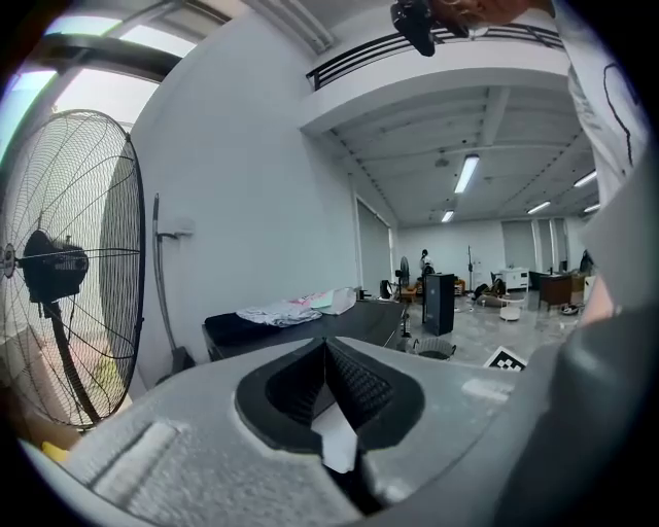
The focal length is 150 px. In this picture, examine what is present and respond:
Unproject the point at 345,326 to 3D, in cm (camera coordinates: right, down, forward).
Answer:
(5.3, 18.8, 42.3)

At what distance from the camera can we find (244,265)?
822 millimetres

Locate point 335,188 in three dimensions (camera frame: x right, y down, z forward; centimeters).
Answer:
(10.2, -88.8, 179.3)

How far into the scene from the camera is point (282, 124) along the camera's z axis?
3.533 ft

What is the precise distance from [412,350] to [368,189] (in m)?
2.782

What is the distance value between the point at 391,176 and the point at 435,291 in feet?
7.432

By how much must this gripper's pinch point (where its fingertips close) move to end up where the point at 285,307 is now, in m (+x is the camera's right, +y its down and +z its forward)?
(-0.160, 0.117, 0.443)

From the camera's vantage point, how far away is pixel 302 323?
462 mm

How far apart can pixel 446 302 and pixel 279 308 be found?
9.400 feet

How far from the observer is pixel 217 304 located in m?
0.674

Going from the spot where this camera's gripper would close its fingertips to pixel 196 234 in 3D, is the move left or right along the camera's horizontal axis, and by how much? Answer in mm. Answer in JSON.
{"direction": "left", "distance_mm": 629}

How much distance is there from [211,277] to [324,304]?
0.580 meters

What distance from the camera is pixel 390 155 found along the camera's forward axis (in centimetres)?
203.5

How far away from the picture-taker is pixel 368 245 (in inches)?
124.05

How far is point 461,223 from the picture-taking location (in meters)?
4.289

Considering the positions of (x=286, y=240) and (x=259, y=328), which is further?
(x=286, y=240)

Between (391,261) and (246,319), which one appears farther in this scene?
(391,261)

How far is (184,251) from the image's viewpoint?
1.836 feet

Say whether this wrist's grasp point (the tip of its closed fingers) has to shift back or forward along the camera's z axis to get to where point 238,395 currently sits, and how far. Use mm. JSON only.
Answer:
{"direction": "back", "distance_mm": 61}

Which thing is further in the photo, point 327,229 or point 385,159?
point 385,159

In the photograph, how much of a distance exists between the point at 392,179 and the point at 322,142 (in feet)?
5.889

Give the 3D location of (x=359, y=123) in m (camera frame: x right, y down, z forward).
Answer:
(0.389, -1.635, 1.452)

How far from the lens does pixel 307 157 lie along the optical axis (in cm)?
135.2

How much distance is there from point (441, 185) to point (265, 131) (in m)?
3.571

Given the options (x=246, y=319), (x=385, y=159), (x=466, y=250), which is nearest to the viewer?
(x=246, y=319)

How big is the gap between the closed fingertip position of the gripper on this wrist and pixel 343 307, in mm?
473

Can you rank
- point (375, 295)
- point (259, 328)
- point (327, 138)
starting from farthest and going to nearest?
1. point (375, 295)
2. point (327, 138)
3. point (259, 328)
